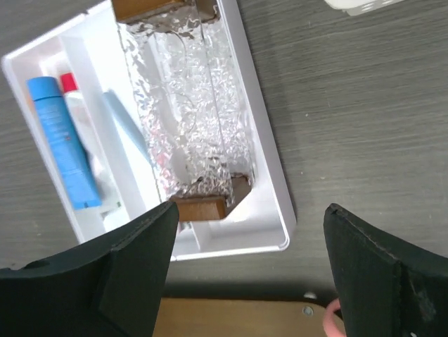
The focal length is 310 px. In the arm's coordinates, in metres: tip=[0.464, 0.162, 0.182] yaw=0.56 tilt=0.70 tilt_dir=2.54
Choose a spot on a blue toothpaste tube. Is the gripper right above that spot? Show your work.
Blue toothpaste tube: pixel (62, 139)
Going straight down, the gripper lands at: (303, 152)
Error right in the image ≈ -0.253 m
Error up in the image ≈ 0.009 m
Image right, in the arm's axes = (cos(yaw), sin(yaw)) = (cos(0.56), sin(0.56)) = (0.847, 0.531)
Image up, in the arm's axes = (-sin(yaw), cos(yaw)) = (-0.531, 0.847)
Move = error right * image right + error up * image up = -0.253 * (0.847, 0.531) + 0.009 * (-0.531, 0.847) = (-0.219, -0.127) m
Target = tip + move = (0.464, 0.162) + (-0.219, -0.127) = (0.245, 0.035) m
Length of the move = sqrt((-0.219)^2 + (-0.127)^2) = 0.253 m
Lined up (within 0.02 m)? 0.253 >= 0.02, so no
